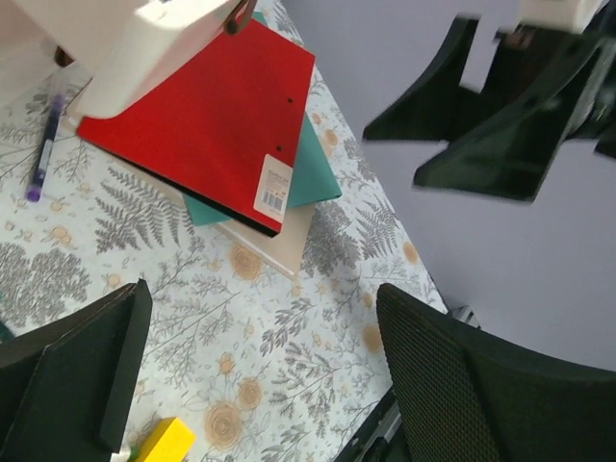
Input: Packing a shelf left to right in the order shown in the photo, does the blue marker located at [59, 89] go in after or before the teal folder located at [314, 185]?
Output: Before.
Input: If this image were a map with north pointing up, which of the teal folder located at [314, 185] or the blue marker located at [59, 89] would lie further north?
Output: The blue marker.
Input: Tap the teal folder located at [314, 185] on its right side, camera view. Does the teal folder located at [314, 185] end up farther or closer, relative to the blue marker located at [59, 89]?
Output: Closer.
